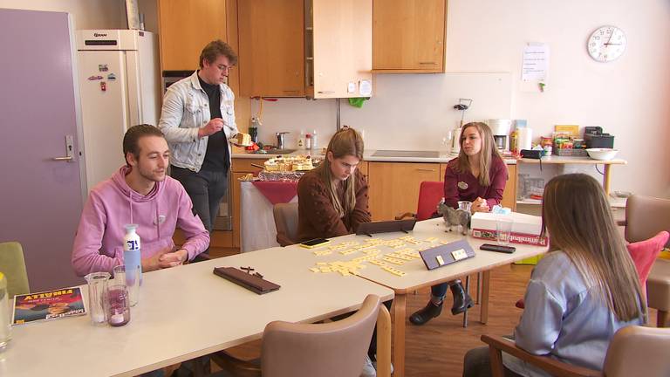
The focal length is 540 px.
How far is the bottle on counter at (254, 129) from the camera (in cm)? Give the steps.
Endpoints: (255, 117), (253, 142)
Physical span ≈ 24.5 cm
Apparent span = √((255 - 253)² + (142 - 117)²) = 25 px
Depth = focal length × physical span / apparent span = 540 × 24.5 / 25 = 529.2 cm
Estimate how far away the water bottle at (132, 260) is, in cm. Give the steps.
Endpoints: (130, 224), (135, 305)
Physical span ≈ 26.0 cm
Apparent span = √((135 - 130)² + (305 - 224)²) = 81 px
Depth = focal length × physical span / apparent span = 540 × 26.0 / 81 = 173.3 cm
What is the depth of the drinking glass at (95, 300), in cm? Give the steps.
Endpoints: (97, 272), (97, 323)
Physical span ≈ 14.7 cm
Apparent span = 323 - 272 = 51 px
Depth = focal length × physical span / apparent span = 540 × 14.7 / 51 = 155.6 cm
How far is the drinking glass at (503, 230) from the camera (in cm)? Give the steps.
Endpoints: (504, 216), (502, 244)
Physical span ≈ 13.0 cm
Apparent span = √((504 - 502)² + (244 - 216)²) = 28 px
Depth = focal length × physical span / apparent span = 540 × 13.0 / 28 = 250.7 cm
